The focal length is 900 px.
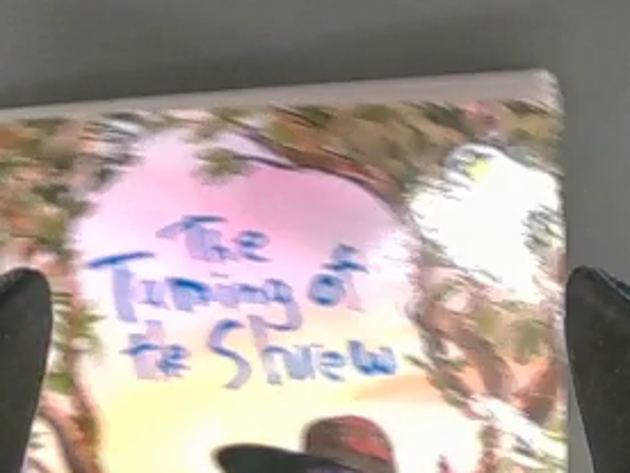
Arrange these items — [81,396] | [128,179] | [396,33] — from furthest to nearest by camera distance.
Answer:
[81,396] → [128,179] → [396,33]

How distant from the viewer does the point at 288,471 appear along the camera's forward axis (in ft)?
0.695

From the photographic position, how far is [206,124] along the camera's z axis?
17.4 centimetres

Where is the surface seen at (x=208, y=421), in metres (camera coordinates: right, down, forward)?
(-0.024, 0.042, 0.209)

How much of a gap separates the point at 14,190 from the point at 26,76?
0.026 meters

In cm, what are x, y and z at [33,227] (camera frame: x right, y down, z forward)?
(-6.1, -0.2, 19.4)

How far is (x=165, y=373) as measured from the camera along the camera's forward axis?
0.673 ft

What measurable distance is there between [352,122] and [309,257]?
3.2 cm

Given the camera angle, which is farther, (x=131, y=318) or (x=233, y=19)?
(x=131, y=318)

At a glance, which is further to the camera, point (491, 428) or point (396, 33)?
point (491, 428)

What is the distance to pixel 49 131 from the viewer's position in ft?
0.596

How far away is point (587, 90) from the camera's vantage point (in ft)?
0.532

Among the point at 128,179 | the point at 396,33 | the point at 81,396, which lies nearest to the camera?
the point at 396,33

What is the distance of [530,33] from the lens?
159mm

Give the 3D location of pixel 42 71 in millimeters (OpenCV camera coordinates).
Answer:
(-55, -33, 178)

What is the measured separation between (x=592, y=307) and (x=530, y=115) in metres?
0.041

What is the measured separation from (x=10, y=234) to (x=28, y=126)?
2.7cm

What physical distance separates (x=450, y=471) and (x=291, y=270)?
0.059m

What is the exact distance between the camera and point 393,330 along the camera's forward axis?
0.615 ft

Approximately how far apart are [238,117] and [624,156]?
0.242ft

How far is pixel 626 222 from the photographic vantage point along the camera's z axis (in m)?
0.174

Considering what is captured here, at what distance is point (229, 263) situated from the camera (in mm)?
188

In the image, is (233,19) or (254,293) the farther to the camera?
(254,293)
